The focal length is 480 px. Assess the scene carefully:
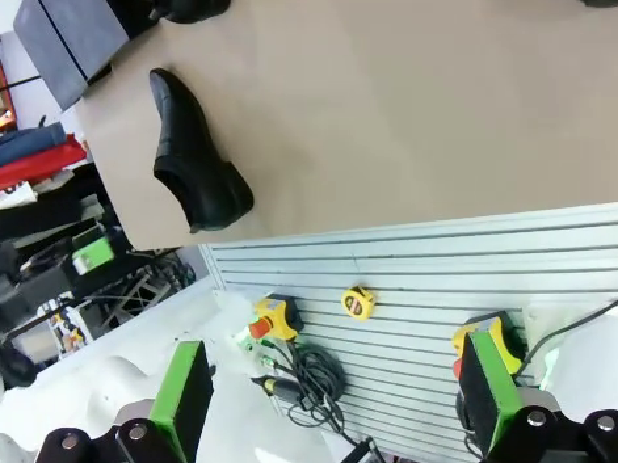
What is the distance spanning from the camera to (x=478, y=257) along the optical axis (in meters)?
0.639

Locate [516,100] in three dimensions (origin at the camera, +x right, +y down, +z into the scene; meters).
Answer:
(0.178, -0.112, 0.373)

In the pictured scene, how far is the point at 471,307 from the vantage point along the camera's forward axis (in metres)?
0.683

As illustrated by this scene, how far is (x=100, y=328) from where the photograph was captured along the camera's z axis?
3.391 metres

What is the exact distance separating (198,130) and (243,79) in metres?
0.116

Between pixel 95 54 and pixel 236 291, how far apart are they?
65.2 cm

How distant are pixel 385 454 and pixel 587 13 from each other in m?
1.037

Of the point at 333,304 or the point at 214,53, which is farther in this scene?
the point at 333,304

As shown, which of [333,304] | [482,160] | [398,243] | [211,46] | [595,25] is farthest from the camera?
[333,304]

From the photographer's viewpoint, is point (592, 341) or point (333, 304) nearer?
point (592, 341)

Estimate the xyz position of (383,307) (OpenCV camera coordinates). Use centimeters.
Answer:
(12.9, 13.3, 81.9)

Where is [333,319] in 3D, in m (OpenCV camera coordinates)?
(0.049, 0.174, 0.935)

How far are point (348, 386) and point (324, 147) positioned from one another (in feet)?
2.080

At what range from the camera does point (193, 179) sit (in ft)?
2.124

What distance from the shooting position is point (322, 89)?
0.518 metres

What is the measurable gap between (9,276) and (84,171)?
1647 mm

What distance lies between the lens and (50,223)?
1.734 meters

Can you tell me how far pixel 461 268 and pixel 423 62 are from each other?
1.138 ft

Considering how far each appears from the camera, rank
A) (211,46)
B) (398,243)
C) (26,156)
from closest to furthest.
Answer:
(211,46), (398,243), (26,156)

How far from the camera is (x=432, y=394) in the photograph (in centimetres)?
83.0

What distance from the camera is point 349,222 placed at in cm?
57.9

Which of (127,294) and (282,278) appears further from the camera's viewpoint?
(127,294)

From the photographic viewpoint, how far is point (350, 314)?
84.6cm
